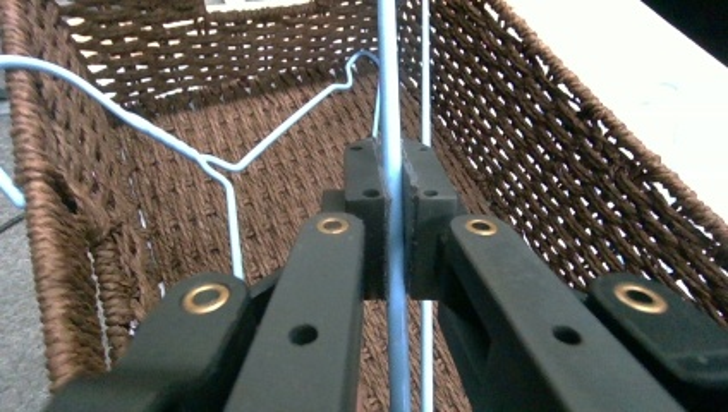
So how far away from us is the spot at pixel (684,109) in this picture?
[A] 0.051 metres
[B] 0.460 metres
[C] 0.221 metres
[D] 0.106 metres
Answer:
B
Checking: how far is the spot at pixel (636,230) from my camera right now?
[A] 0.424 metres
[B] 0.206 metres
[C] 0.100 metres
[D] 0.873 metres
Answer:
B
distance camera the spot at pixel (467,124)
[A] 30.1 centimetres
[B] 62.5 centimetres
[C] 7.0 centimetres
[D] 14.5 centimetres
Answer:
A
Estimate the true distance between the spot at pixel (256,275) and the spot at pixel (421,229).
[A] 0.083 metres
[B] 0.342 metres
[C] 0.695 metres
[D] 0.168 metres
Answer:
D
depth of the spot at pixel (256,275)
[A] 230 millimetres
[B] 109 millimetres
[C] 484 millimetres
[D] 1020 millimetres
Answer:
A
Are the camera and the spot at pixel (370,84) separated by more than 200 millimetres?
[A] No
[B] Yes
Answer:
B
